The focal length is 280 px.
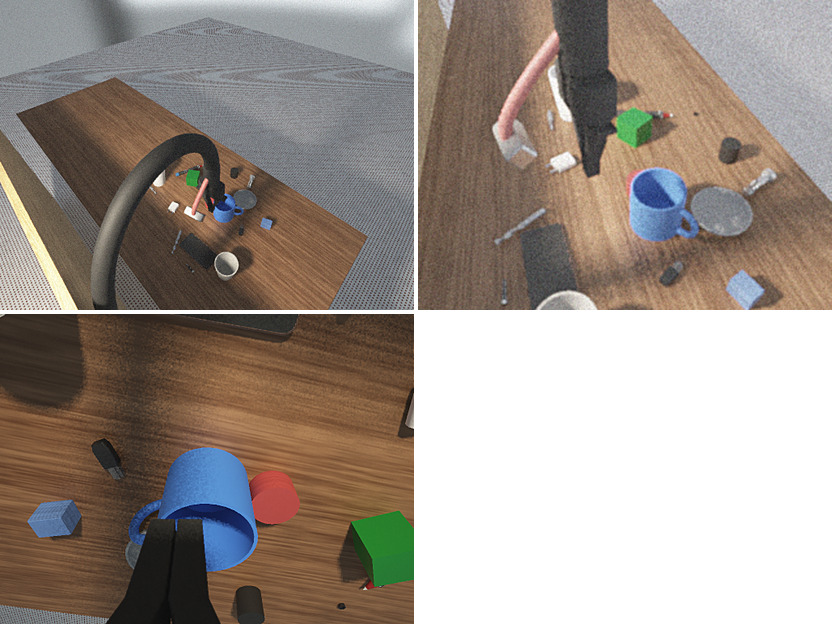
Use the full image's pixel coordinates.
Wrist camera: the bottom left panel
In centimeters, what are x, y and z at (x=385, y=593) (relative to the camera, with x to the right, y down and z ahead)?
(26.4, 18.5, 40.8)

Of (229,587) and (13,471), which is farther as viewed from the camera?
(229,587)

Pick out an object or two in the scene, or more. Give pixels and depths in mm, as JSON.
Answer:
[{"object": "nut", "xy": [341, 606], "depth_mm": 421}, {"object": "cube", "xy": [385, 547], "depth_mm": 287}, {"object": "block", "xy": [55, 518], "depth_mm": 290}, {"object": "cylinder", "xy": [273, 497], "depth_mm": 271}, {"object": "plug", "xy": [108, 457], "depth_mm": 268}, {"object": "mug", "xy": [208, 486], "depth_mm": 221}]

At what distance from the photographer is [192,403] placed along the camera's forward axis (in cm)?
24.8

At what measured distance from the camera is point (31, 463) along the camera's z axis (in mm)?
287

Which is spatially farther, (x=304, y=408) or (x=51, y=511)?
(x=51, y=511)

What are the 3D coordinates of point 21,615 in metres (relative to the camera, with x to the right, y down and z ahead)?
(-1.462, 1.161, 2.183)

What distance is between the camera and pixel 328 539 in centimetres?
34.5

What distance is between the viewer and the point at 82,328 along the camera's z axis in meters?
0.214

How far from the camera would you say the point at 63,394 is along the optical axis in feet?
0.803

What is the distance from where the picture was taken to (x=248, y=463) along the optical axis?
282 mm

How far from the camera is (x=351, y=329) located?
21.2 centimetres

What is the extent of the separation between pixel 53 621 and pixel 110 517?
8.220 feet

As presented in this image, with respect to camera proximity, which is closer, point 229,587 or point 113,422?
point 113,422

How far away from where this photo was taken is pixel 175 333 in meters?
0.216

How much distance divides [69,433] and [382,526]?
0.346 meters

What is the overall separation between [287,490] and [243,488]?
50 millimetres

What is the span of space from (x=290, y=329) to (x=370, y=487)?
0.193 metres
